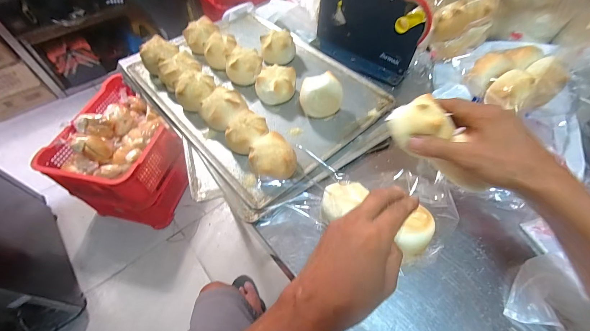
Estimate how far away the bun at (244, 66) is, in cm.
53.3
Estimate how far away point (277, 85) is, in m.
0.482
